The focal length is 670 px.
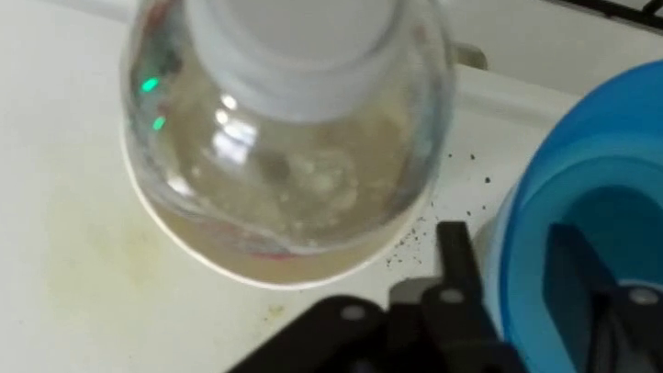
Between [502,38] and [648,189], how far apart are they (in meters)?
0.175

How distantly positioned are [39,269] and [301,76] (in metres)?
0.226

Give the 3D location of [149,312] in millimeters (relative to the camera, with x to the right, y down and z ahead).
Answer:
(-73, 51, 278)

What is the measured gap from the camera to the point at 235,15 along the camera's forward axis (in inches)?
3.29

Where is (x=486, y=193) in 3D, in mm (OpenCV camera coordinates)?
(71, 3, 303)

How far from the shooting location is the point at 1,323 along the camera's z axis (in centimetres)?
27.2

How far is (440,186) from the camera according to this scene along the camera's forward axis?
0.989 feet

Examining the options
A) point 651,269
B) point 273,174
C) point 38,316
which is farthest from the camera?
point 38,316

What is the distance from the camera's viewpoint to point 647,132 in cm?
20.2

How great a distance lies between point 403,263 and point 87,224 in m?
0.132

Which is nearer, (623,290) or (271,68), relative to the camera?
(271,68)

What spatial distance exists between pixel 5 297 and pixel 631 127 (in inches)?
9.40

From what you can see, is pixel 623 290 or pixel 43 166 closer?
pixel 623 290

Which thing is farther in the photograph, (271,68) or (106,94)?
(106,94)

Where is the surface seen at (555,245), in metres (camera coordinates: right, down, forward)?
(0.054, 0.014, 0.158)

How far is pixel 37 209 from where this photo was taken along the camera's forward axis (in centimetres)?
28.0

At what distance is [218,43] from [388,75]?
0.074 ft

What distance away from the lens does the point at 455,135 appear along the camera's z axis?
1.003ft

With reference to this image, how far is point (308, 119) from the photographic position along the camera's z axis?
9.6cm

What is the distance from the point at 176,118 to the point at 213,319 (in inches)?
7.01

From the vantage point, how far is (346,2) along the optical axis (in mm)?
84

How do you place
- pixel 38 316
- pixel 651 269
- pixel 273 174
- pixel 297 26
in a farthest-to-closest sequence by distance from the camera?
pixel 38 316
pixel 651 269
pixel 273 174
pixel 297 26

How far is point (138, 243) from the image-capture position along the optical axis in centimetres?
28.2
